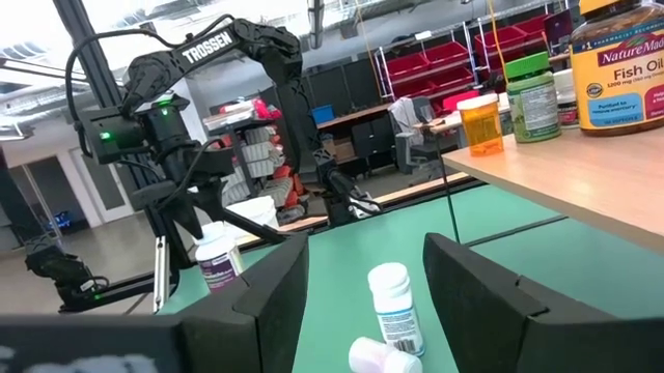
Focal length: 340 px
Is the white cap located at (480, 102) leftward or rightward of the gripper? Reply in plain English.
I'd say right.
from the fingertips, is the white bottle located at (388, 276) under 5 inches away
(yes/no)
No
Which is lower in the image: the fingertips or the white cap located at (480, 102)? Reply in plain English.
The fingertips are lower in the image.
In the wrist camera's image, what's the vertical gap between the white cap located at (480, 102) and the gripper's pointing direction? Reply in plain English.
Move 0.5 inches up.
